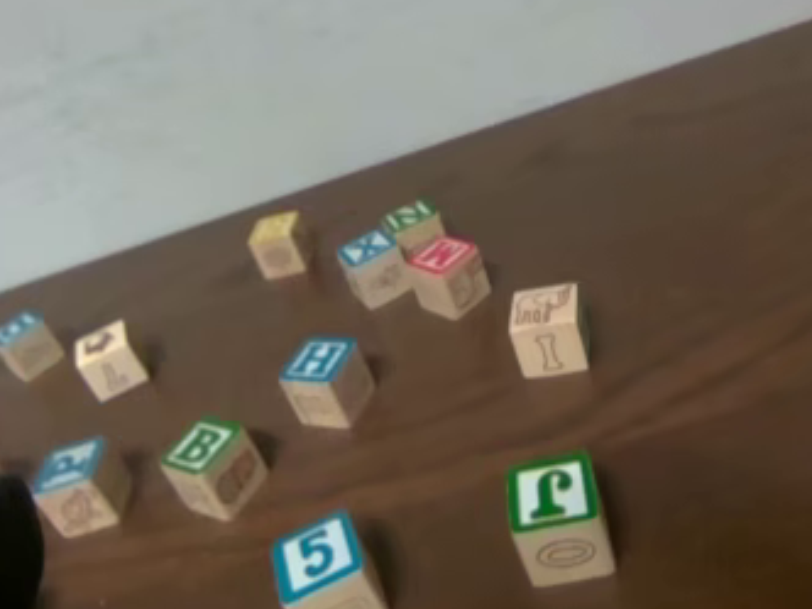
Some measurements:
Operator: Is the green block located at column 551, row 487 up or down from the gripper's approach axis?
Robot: In gripper coordinates, the vertical direction toward the green block located at column 551, row 487 is down.
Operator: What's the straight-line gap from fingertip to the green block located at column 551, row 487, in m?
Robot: The distance separating the green block located at column 551, row 487 from the fingertips is 0.19m.
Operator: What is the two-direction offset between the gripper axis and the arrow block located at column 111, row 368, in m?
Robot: The sideways and vertical offset from the gripper's axis to the arrow block located at column 111, row 368 is 0.18m to the left and 0.18m down.
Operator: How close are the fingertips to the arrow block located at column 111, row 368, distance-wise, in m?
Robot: The arrow block located at column 111, row 368 is located 0.40m from the end effector's fingertips.
